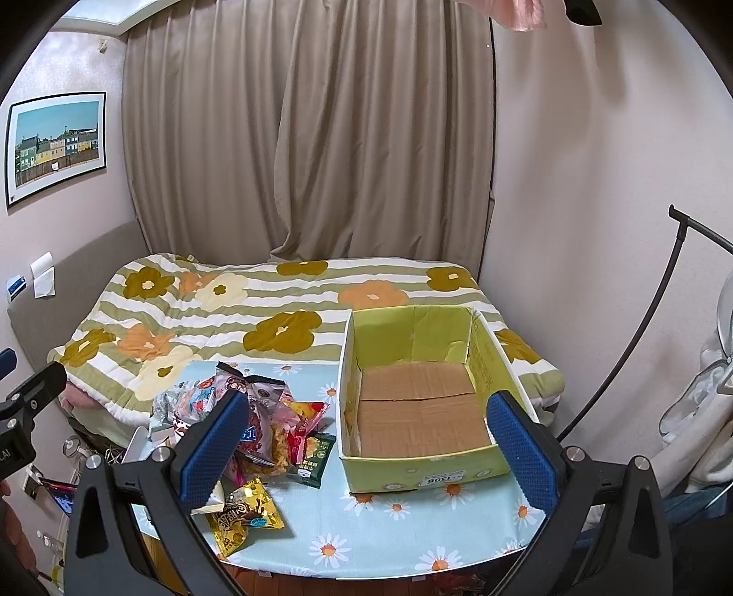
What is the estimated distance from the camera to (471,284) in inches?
50.95

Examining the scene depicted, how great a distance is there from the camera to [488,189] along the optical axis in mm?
1349

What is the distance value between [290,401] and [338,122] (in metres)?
1.338

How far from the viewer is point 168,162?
120.5 cm

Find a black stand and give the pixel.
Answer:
(643, 322)

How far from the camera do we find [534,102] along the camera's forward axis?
0.781 meters

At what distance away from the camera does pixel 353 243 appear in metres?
1.597

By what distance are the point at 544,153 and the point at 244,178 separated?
59.18 inches

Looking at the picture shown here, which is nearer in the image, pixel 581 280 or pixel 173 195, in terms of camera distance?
pixel 581 280

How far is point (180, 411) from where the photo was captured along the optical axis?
35.1 centimetres

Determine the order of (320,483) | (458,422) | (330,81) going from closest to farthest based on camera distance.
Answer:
(320,483) < (458,422) < (330,81)

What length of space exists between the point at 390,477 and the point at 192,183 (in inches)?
71.03

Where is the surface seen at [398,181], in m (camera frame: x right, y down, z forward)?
(0.170, -0.704, 1.393)

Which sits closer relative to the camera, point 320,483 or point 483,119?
point 320,483

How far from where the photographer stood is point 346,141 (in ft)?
4.110

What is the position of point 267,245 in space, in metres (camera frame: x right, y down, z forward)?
(-0.605, -0.406, 1.598)

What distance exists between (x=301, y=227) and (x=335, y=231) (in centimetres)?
19.9

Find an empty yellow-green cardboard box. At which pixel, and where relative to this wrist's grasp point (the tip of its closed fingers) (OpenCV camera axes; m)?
(422, 404), offset (0.101, 0.132, 0.361)

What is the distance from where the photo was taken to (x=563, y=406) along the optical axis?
0.817m
